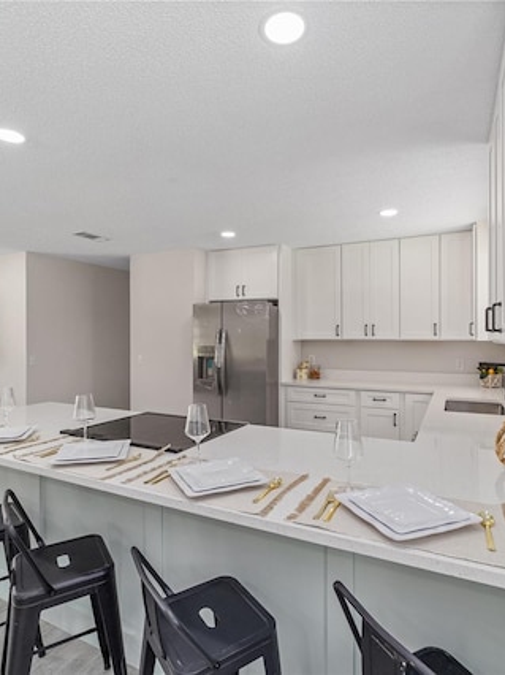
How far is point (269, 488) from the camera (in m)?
1.320
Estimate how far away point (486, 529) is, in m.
1.061
